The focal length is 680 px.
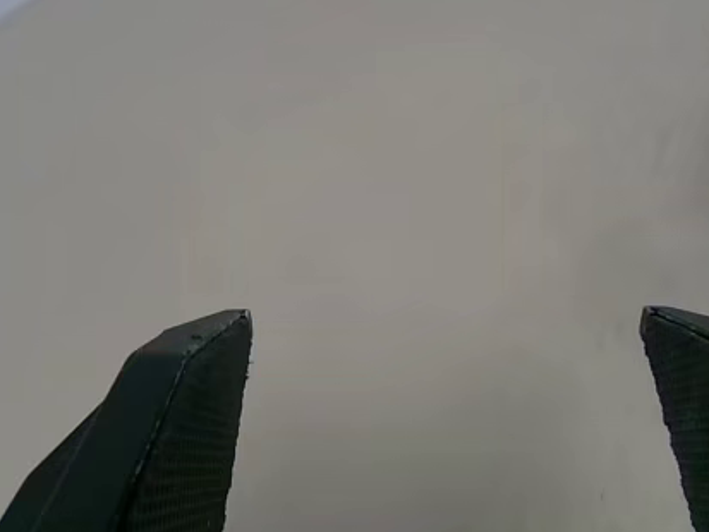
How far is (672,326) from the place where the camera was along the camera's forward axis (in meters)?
0.092

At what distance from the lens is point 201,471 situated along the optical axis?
76 millimetres

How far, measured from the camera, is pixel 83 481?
0.062m

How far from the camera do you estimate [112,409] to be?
0.068m

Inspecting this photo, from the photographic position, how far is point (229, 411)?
0.298 feet

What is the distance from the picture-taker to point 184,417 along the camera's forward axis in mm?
72

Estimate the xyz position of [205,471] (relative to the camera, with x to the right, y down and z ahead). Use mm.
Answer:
(-17, 24, 78)

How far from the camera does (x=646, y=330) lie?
0.102m

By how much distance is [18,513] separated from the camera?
61mm

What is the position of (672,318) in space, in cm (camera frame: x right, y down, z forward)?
(4.5, 0.7, 9.4)

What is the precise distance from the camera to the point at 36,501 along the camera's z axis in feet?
0.202

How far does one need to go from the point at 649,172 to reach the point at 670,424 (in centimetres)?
15.2

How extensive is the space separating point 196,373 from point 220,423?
0.012 m

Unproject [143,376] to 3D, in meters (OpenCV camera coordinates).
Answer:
(-0.023, 0.012, 0.073)
